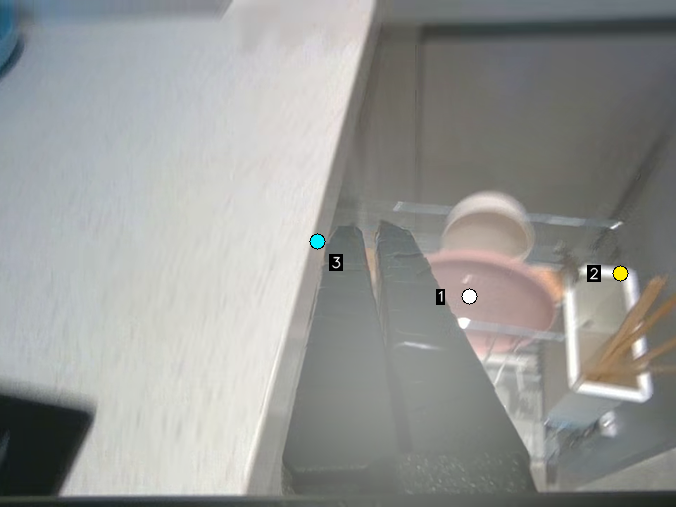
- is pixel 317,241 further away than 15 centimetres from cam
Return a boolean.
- True
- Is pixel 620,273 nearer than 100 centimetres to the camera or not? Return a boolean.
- True
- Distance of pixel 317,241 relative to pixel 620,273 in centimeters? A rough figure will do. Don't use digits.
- Forty-one centimetres.
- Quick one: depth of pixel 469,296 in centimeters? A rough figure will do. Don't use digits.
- Sixty centimetres.
